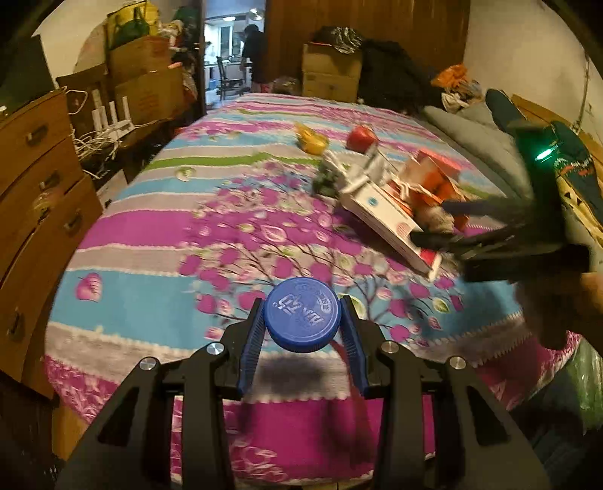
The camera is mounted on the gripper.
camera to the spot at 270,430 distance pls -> Around 114 mm.
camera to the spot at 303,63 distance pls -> Around 1264 mm.
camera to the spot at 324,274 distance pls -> Around 218 mm.
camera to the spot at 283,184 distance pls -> Around 337 mm.
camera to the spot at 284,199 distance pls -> Around 312 mm.
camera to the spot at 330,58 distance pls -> Around 1219 mm.
